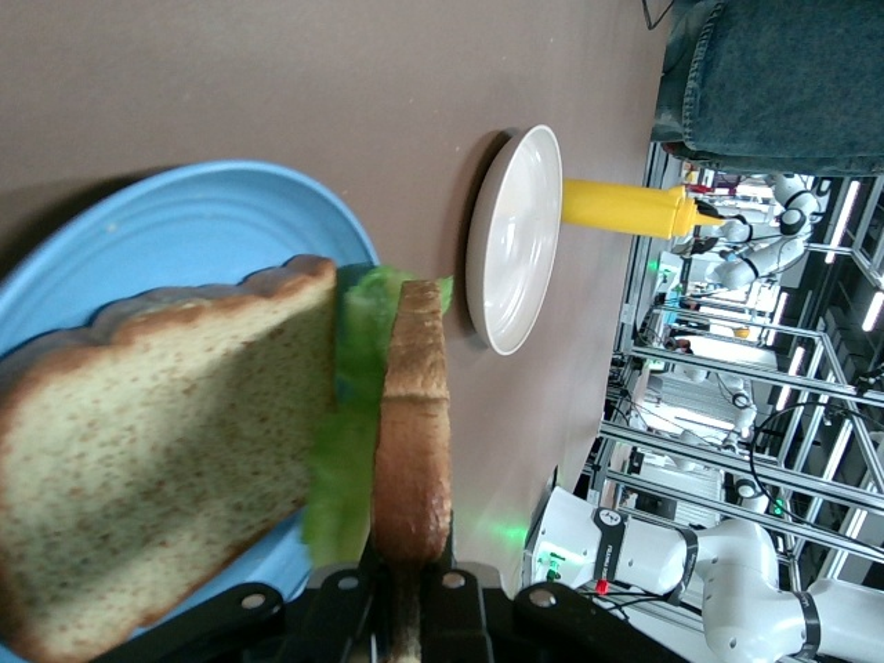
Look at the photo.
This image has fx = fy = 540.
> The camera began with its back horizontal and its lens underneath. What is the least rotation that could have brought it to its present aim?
66°
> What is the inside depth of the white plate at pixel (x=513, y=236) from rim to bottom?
2 cm
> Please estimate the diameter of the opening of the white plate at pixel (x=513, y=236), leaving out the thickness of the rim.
19 cm
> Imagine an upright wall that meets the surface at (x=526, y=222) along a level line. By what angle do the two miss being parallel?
84°
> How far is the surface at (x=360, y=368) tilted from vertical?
2°
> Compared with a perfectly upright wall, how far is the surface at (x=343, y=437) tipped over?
10°
